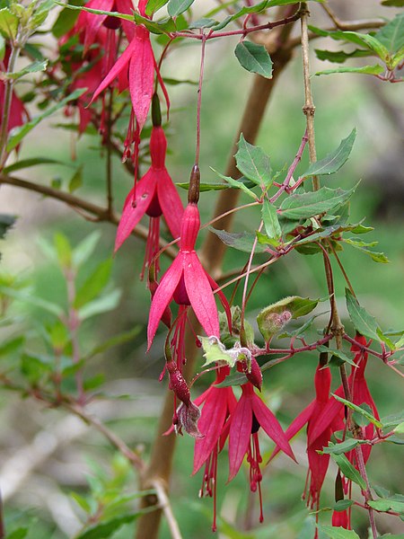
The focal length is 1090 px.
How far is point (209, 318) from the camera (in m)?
0.236
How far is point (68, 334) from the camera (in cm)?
46.1
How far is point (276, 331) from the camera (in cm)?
25.1
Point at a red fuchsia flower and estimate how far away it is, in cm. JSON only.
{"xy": [317, 442], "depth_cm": 25.7}
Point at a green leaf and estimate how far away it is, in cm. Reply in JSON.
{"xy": [39, 119], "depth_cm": 30.5}
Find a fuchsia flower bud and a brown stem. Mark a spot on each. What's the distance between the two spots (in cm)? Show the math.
Fuchsia flower bud: pixel (178, 383), depth ≈ 23.4 cm
Brown stem: pixel (211, 264), depth ≈ 38.2 cm
Offset across the image ≈ 2.7 cm
Depth offset = 38.2 - 23.4 = 14.8 cm
Straight-line distance = √(offset across the image² + depth offset²) = √(2.7² + 14.8²) = 15.0 cm
